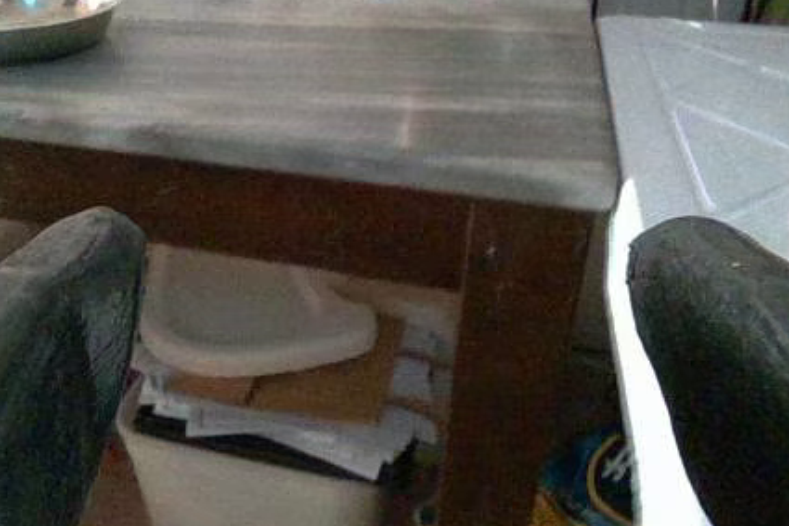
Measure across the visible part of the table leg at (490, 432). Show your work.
True span: about 6.0 cm
Opposite edges: (449, 426), (552, 443)
Span in pixels = sqrt((552 - 449)^2 + (443 - 426)^2) = 104 px
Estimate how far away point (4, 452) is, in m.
0.061
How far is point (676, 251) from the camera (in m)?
0.089
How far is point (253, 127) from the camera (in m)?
0.381
